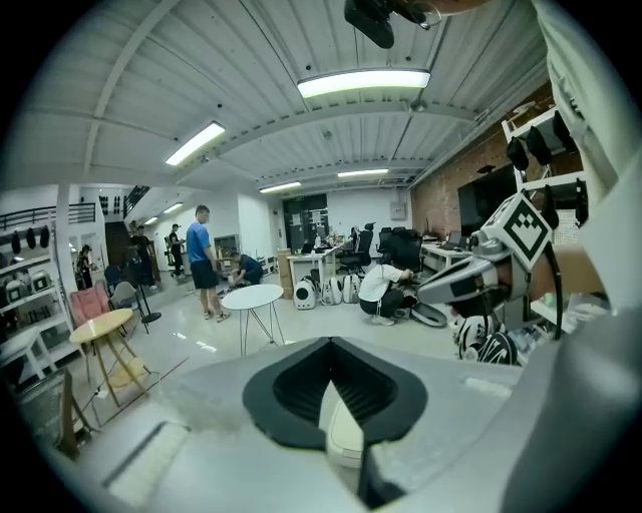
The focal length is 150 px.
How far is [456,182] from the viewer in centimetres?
203.0

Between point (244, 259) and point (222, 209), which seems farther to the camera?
point (222, 209)

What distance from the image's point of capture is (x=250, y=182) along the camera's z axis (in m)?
3.895

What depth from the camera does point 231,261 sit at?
310.0 centimetres

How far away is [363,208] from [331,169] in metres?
1.497

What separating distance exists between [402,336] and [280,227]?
4442mm

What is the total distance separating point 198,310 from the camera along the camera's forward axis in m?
2.188

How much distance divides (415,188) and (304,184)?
329.5 cm

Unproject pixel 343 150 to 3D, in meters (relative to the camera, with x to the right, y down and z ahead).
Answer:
(0.413, -2.287, 2.800)

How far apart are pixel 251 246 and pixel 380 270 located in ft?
11.744

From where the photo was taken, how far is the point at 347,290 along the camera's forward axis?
87.75 inches

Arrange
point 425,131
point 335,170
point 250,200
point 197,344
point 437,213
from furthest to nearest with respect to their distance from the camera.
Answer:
point 250,200
point 335,170
point 437,213
point 425,131
point 197,344

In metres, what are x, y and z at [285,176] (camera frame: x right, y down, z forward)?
(-1.043, -2.220, 3.747)

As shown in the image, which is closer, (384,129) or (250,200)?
(384,129)

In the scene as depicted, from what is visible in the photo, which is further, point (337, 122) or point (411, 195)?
point (411, 195)

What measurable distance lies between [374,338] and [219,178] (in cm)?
477.3

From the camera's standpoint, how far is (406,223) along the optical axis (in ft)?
13.598

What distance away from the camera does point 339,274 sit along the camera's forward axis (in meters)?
3.884

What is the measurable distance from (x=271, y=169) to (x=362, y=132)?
2345 millimetres

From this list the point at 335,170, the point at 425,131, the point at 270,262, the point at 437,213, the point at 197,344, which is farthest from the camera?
the point at 270,262

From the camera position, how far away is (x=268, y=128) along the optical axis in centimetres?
177.0

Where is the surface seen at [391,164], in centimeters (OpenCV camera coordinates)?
(162.2, -225.9, 312.6)

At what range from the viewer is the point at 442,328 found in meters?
1.332
